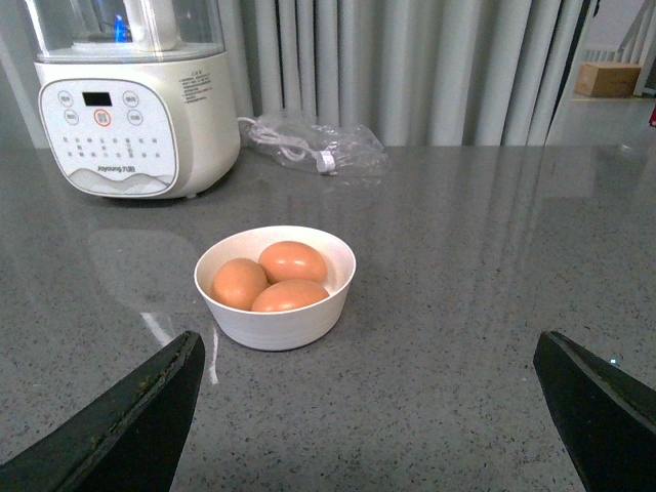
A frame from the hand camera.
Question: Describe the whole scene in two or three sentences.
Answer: A white bowl holding three brown eggs sits on a dark grey speckled surface. Behind it are a cream-coloured kitchen appliance with a button panel and a cable in a clear plastic bag, with a pale curtain in the background. Dark gripper fingers reach in from the lower left and lower right.

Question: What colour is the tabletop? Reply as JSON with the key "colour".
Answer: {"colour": "dark grey"}

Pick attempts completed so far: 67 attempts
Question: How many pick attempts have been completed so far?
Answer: So far, 67 pick attempts have been completed.

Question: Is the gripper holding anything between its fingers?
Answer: No, it's empty.

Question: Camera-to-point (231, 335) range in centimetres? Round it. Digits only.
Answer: 28

